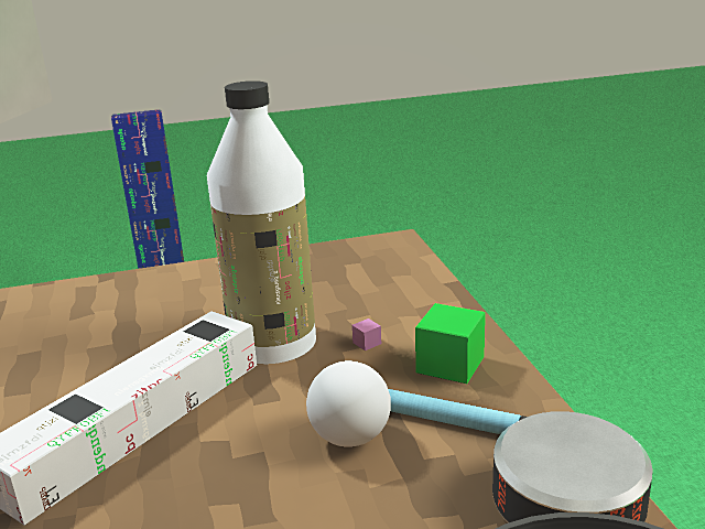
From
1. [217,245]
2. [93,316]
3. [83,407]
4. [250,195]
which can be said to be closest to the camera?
[83,407]

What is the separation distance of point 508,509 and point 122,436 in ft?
0.799

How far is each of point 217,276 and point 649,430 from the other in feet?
4.801

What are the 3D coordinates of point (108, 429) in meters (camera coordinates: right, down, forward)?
(-0.152, 0.103, 0.492)

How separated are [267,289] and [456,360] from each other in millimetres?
146

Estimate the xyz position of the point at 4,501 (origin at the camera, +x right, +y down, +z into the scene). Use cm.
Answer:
(-20.2, 13.8, 46.0)

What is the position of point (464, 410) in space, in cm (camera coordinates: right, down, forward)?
(7.3, 9.5, 51.4)

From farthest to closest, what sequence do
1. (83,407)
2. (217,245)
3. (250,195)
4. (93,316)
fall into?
(93,316) → (217,245) → (250,195) → (83,407)

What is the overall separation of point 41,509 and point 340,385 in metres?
0.190

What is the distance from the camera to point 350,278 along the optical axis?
2.401 ft

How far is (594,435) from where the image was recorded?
0.450 metres

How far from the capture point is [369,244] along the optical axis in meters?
0.802

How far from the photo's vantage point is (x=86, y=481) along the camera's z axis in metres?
0.487

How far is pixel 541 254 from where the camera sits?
282.5cm

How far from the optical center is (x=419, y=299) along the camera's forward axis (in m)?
0.687

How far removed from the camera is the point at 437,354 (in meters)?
0.565

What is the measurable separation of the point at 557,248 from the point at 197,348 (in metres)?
2.459

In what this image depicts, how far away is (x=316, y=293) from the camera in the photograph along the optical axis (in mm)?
707

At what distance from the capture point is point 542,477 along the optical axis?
42.0cm

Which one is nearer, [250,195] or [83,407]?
[83,407]

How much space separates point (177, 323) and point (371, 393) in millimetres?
246

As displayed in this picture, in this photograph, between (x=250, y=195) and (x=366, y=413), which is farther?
(x=250, y=195)

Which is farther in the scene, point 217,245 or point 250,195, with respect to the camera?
point 217,245
